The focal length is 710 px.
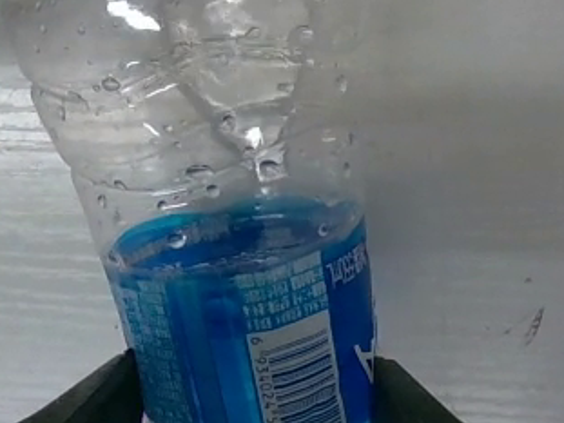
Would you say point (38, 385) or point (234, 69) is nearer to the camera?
point (234, 69)

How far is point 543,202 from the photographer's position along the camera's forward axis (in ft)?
0.582

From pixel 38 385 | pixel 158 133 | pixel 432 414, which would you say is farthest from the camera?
pixel 38 385

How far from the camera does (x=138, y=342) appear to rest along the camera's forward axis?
137 millimetres

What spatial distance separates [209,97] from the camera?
16.0 centimetres

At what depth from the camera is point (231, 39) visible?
163mm

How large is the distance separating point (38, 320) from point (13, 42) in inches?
2.88

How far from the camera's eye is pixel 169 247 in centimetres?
13.3

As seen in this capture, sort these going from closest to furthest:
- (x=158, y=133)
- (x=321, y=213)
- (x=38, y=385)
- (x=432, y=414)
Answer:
(x=432, y=414) → (x=321, y=213) → (x=158, y=133) → (x=38, y=385)

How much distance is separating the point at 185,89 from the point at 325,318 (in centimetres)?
6.3

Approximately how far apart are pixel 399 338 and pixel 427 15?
0.081 m

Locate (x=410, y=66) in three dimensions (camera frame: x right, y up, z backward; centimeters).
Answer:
(3.1, 3.4, -17.3)

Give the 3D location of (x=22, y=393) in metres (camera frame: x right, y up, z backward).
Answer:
(-0.075, -0.052, -0.200)

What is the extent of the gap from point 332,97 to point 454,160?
0.034m

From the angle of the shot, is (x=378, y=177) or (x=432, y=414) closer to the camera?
(x=432, y=414)

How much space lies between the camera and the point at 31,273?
0.630 ft

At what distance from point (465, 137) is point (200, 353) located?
0.087 metres

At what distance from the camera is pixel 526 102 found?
17.2 centimetres

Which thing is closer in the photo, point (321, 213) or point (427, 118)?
point (321, 213)

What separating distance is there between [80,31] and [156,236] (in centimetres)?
5.8

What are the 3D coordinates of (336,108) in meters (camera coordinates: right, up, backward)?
(0.013, 0.025, -0.174)

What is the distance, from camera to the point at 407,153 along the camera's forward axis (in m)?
0.177

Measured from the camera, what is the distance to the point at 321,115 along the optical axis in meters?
0.172
